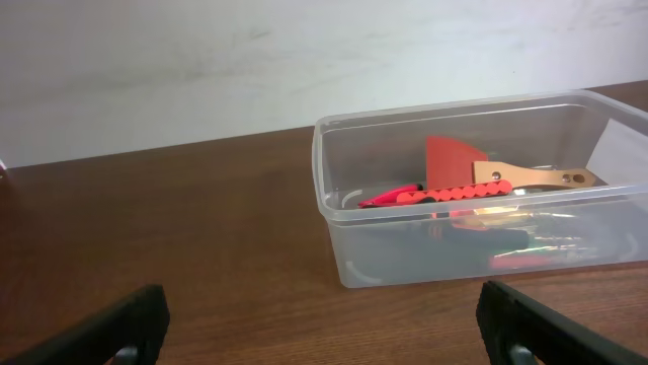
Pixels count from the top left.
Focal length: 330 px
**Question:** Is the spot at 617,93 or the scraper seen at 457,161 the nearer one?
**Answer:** Going with the scraper seen at 457,161.

